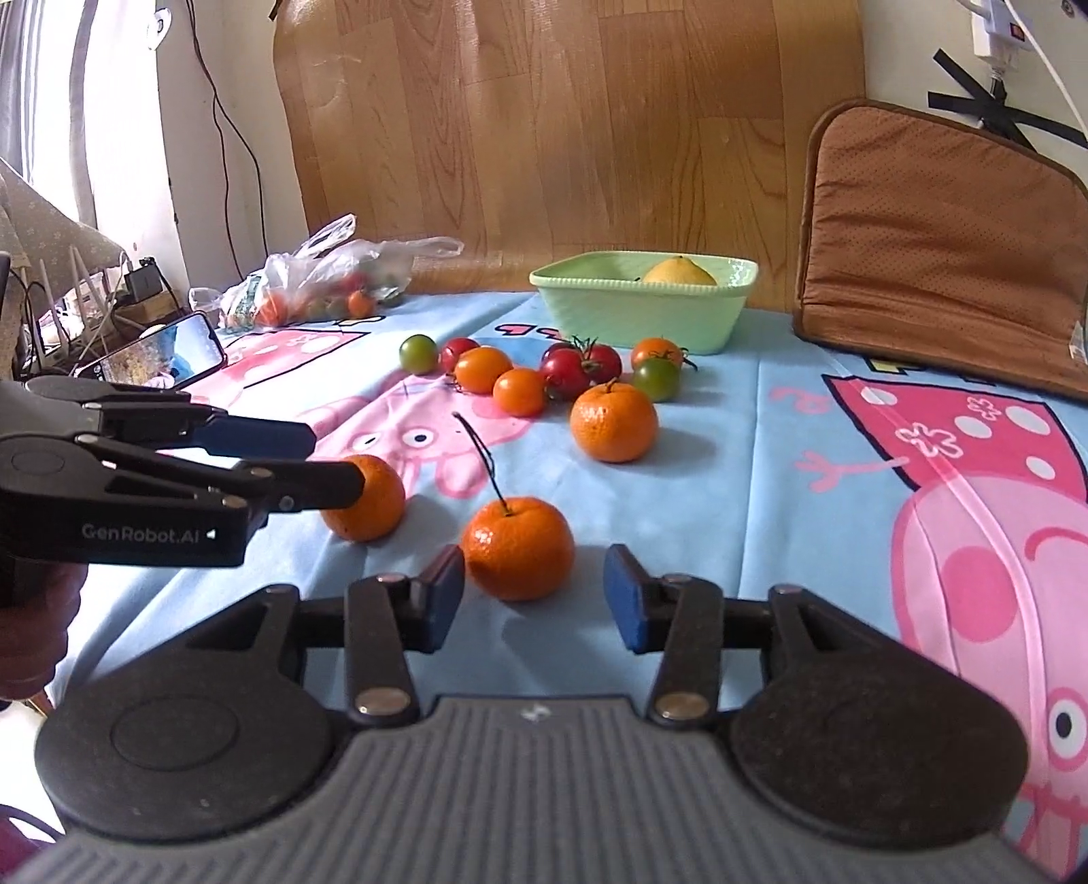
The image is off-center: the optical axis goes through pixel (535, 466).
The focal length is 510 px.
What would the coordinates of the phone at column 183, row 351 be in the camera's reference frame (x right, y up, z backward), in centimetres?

(-34.9, 8.5, -41.9)

